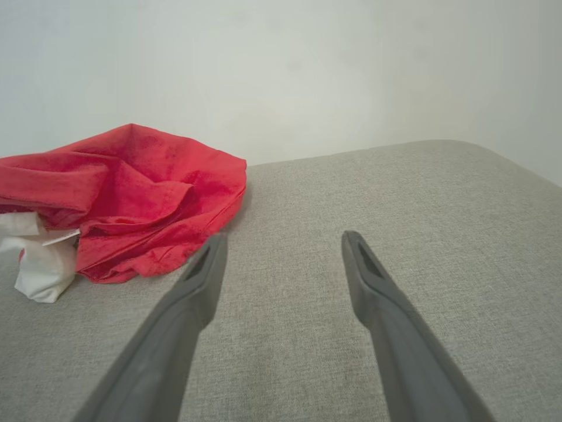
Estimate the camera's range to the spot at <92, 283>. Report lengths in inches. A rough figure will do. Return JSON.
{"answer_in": 10}
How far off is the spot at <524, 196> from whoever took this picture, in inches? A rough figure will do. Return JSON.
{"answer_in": 11}
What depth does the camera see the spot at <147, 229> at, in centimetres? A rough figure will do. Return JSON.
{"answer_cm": 25}
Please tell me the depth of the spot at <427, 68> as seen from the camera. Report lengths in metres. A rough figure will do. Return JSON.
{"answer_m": 0.55}
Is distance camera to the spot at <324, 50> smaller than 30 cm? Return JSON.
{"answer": false}
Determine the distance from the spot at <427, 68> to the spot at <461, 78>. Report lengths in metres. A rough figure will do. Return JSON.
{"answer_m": 0.08}
